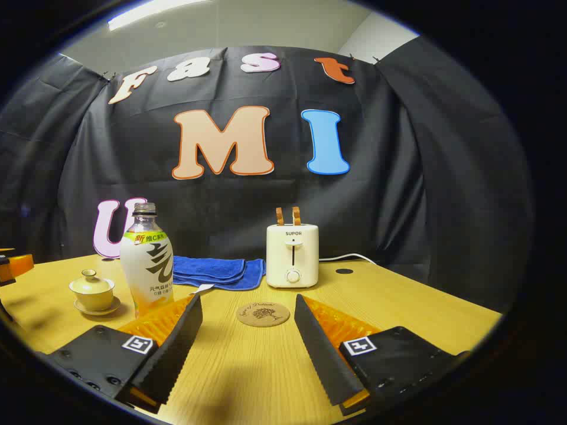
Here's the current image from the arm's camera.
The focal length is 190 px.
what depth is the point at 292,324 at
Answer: ~27.2 cm.
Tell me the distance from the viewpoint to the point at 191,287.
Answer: ~42.6 cm.
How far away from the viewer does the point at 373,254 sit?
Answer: ~70.5 cm.
